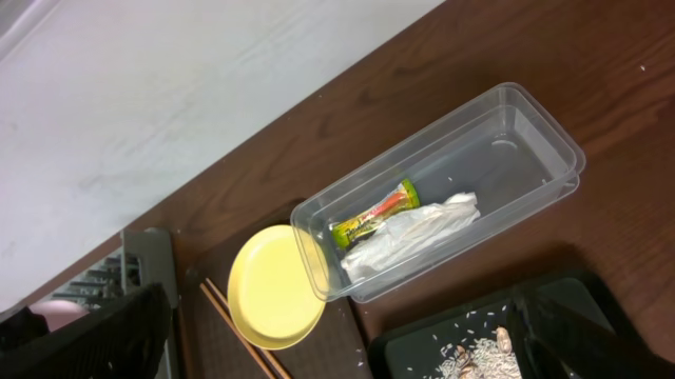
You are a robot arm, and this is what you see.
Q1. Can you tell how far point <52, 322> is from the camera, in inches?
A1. Around 16.1 inches.

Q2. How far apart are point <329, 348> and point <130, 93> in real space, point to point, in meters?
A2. Around 0.483 meters.

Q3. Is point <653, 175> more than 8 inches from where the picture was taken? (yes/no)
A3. Yes.

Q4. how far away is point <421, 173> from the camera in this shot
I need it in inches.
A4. Around 19.5 inches.

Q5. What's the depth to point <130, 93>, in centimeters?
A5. Around 52.0 centimeters.

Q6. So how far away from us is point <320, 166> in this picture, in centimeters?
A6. Around 58.4 centimeters.

